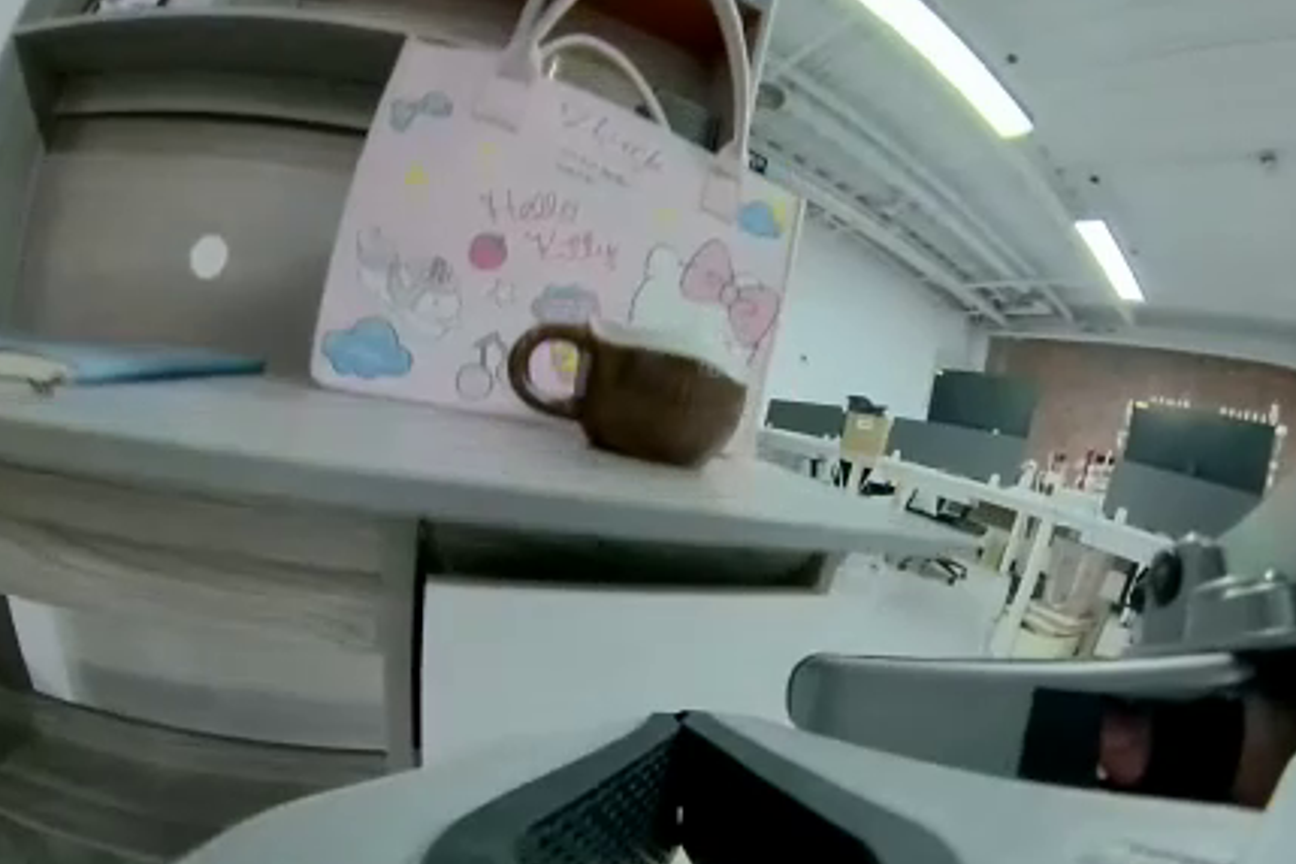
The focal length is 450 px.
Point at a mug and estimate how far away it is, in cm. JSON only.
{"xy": [651, 400], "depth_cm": 22.4}
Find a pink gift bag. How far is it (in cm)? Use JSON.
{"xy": [509, 200], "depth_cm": 26.6}
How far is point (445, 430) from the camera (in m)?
0.194
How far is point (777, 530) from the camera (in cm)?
16.9
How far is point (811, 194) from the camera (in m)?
3.123
